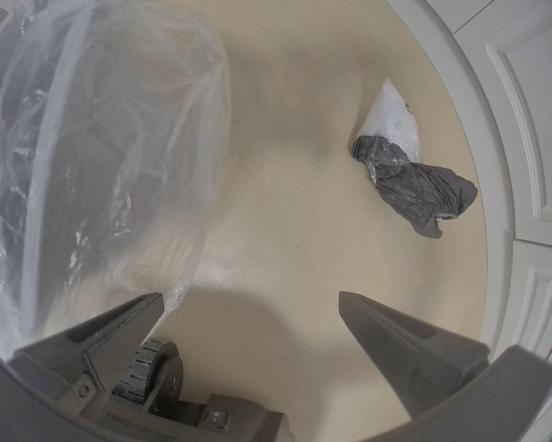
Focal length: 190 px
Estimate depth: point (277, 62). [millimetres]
243
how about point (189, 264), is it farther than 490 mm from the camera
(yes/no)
No
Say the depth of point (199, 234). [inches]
10.4
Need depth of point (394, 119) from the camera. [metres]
0.197
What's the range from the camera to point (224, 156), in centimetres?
25.7
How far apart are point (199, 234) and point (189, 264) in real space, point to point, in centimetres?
5.1
